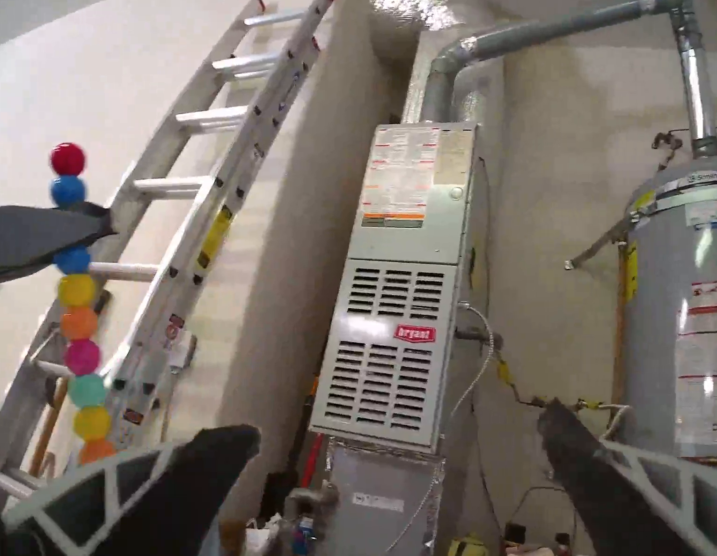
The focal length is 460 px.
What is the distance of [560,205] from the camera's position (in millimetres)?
2048

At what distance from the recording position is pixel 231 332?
1.405 metres

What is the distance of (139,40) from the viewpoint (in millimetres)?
2253

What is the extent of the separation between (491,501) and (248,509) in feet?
2.974

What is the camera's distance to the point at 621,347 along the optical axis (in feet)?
4.585

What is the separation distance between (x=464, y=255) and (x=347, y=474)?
73.7cm

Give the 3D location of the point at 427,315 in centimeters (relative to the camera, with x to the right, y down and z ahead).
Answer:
(18.6, 10.0, 124.3)

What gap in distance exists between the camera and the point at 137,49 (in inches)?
87.24

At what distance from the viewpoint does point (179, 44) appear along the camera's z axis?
2.100m

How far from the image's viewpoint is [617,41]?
2.254 metres

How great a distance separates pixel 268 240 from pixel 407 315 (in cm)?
54.3

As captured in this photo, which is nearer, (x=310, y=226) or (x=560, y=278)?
(x=310, y=226)

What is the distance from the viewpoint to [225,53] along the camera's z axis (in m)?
1.799

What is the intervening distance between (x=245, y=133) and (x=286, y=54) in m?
0.398

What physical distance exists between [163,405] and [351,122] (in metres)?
1.369

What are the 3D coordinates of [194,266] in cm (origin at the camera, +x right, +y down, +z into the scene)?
(-43.6, -3.4, 122.2)

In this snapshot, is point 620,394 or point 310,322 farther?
point 310,322

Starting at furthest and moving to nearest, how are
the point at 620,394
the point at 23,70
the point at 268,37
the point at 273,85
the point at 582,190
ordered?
the point at 23,70
the point at 582,190
the point at 268,37
the point at 273,85
the point at 620,394

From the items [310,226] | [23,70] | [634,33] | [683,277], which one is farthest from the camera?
[23,70]

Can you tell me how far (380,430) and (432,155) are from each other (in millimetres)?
855

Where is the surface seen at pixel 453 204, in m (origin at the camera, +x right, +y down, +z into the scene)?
(0.279, -0.223, 1.351)

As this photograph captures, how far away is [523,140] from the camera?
2.242 metres
